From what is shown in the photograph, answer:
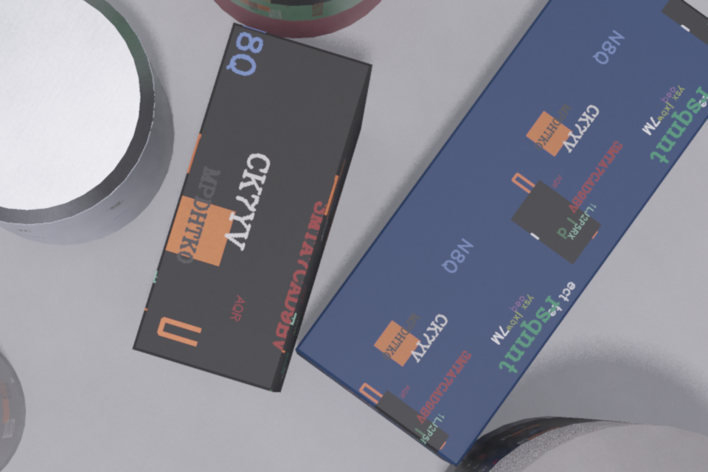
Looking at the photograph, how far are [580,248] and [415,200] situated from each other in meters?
0.052

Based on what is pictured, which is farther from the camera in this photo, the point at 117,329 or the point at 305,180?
the point at 117,329

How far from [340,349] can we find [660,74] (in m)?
0.128

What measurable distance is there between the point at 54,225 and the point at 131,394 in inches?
4.29

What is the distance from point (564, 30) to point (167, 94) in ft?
0.507

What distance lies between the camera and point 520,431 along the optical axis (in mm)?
741

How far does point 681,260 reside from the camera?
833mm

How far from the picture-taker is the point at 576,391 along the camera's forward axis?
32.66 inches

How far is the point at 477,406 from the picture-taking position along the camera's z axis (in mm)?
739

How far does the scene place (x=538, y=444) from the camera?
0.641 metres

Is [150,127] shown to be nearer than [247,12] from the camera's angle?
Yes

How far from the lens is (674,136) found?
0.745 meters

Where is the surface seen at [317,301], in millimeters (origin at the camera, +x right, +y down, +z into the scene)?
(-12, 22, 830)

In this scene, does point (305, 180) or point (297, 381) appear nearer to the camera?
point (305, 180)

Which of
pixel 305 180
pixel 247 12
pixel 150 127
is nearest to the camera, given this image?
pixel 305 180

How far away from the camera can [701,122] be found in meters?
0.746

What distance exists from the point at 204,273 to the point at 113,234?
6.77 inches

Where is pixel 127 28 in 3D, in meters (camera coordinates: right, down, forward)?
(-0.067, -0.061, 0.727)

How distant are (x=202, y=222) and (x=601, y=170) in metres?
0.141

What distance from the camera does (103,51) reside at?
72.4 centimetres

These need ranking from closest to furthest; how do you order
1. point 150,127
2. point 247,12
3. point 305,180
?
point 305,180 → point 150,127 → point 247,12

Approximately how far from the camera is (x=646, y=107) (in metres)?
0.746

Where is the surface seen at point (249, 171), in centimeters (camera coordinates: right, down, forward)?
(-2.8, -1.7, 66.6)
